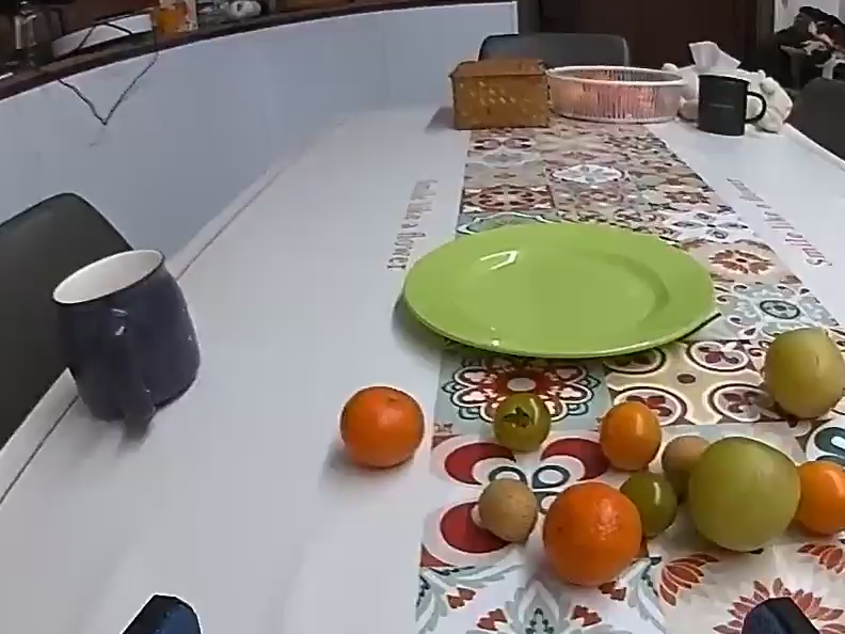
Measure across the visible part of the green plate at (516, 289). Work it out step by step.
Physical size: about 21.6 cm
Edges: (403, 290), (712, 290)
Size in pixels = 712 - 403 = 309 px
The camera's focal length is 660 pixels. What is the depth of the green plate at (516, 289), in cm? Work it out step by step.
Depth = focal length * physical size / size in pixels = 660 * 21.6 / 309 = 46.1 cm
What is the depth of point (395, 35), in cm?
180.7
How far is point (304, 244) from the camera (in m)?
0.606
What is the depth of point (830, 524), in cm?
25.8
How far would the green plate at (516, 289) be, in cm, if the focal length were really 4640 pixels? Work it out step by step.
Depth = focal length * physical size / size in pixels = 4640 * 21.6 / 309 = 324.3 cm
